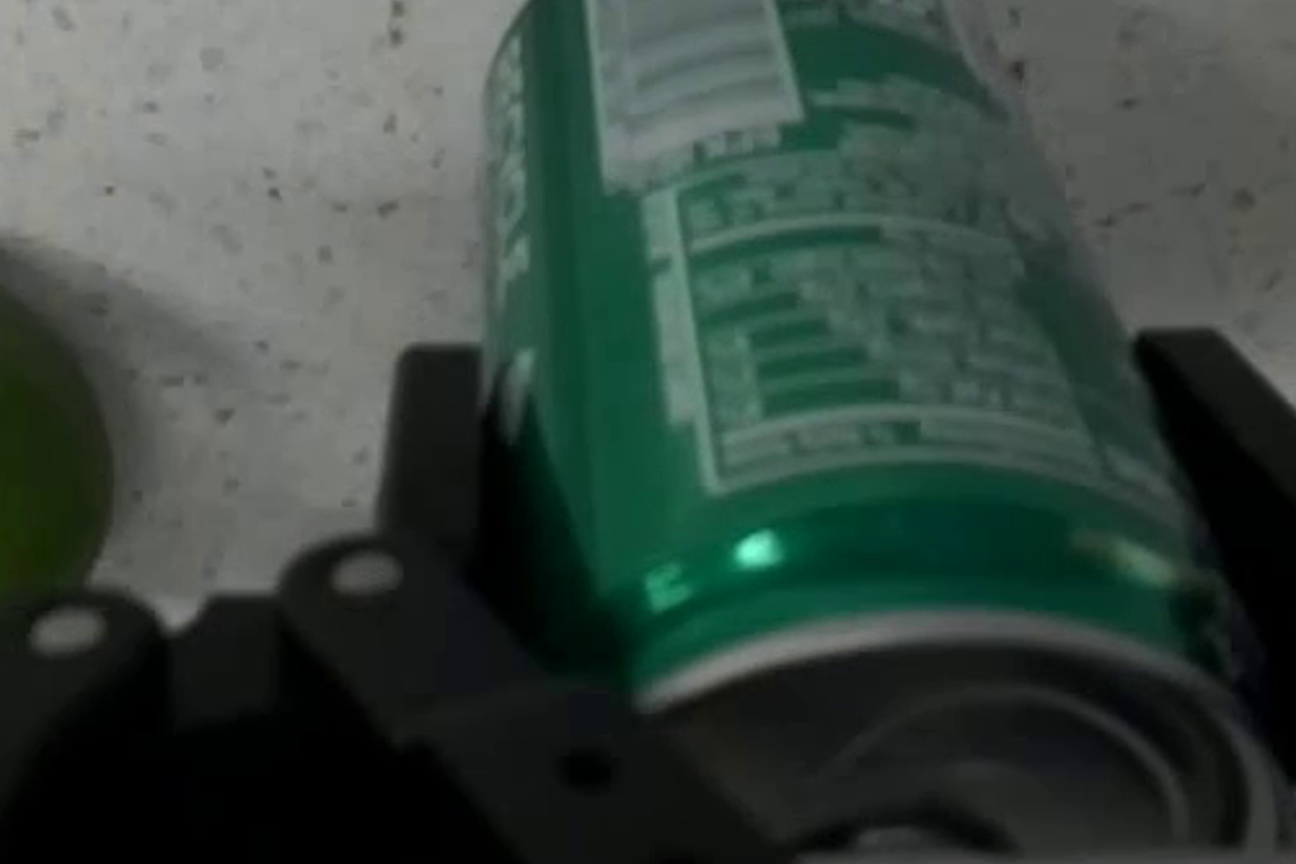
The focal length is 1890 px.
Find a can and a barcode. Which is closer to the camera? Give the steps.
Can: pixel (852, 539), depth ≈ 12.4 cm
Barcode: pixel (681, 9), depth ≈ 17.3 cm
Depths: 12.4 < 17.3
Answer: can
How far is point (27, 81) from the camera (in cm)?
24.9
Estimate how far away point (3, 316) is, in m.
0.247
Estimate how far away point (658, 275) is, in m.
0.147
